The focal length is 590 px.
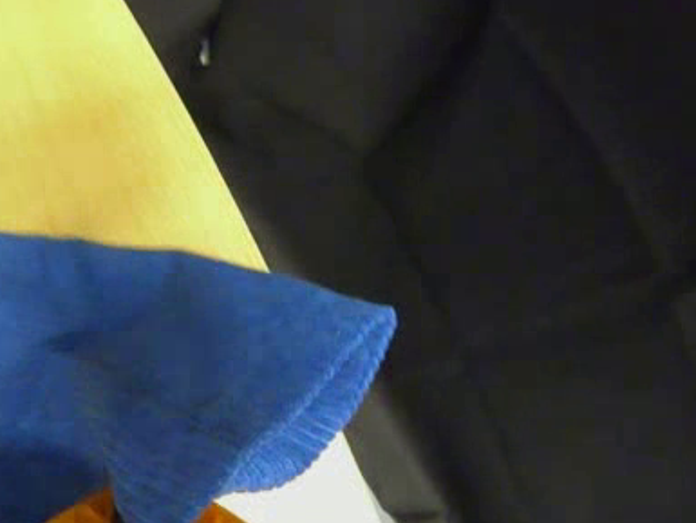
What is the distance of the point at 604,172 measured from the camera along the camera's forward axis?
493mm

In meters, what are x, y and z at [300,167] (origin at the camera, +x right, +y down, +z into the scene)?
(-0.058, -0.139, 0.754)

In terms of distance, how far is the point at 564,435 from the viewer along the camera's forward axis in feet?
1.842

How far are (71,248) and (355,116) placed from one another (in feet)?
1.840

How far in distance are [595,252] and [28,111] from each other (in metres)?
0.491

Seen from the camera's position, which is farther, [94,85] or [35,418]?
[94,85]

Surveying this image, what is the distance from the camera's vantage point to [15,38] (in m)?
0.231

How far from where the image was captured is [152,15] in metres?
0.647

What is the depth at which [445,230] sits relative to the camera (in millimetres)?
667

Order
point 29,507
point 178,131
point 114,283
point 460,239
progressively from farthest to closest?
point 460,239 > point 178,131 > point 114,283 > point 29,507

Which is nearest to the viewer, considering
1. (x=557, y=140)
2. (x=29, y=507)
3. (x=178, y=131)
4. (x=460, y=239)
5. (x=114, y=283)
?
(x=29, y=507)

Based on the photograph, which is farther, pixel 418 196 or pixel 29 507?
pixel 418 196

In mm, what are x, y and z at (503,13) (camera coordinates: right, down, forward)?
(172, -263, 509)

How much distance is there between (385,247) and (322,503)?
56.2cm

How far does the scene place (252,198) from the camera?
2.389 feet

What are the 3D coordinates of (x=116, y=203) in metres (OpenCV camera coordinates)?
(-0.094, -0.028, 0.223)

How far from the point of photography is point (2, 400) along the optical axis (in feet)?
0.581

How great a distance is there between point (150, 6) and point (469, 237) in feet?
1.606

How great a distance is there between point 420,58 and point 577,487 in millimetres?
538

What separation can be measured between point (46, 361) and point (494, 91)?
1.706 ft

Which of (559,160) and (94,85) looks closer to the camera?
(94,85)

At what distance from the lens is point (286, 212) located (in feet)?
2.407

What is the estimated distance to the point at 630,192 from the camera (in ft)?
1.563
